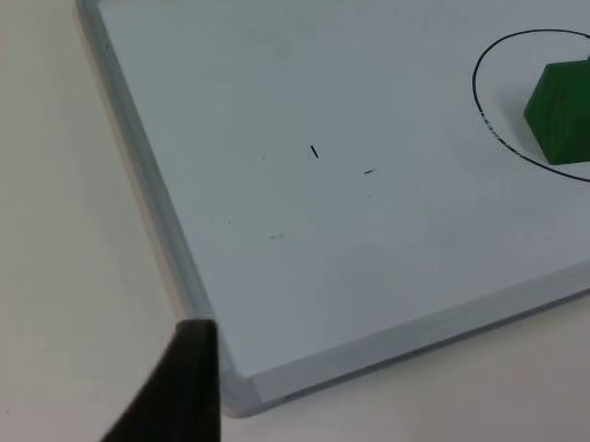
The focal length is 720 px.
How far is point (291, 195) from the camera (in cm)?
47.4
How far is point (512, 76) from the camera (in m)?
0.543
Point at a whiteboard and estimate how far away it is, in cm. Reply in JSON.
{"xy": [347, 217], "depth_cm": 46.2}
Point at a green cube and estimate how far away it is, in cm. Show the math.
Pixel: (557, 112)
Endpoints: (557, 63), (557, 164)
Apparent span = 164 - 63 = 101 px
True span ~ 6.7 cm
Depth = focal length * true span / apparent span = 720 * 6.7 / 101 = 47.8 cm
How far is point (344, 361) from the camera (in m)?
0.399
